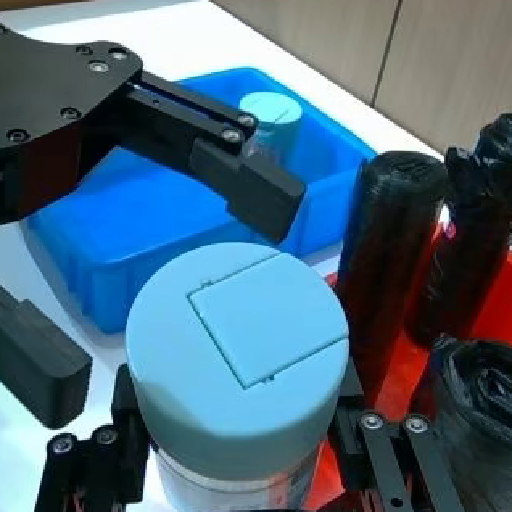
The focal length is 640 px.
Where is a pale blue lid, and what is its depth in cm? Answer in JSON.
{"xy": [235, 327], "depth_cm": 13.1}
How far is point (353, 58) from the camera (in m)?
0.693
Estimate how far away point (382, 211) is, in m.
0.286
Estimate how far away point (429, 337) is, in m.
0.410
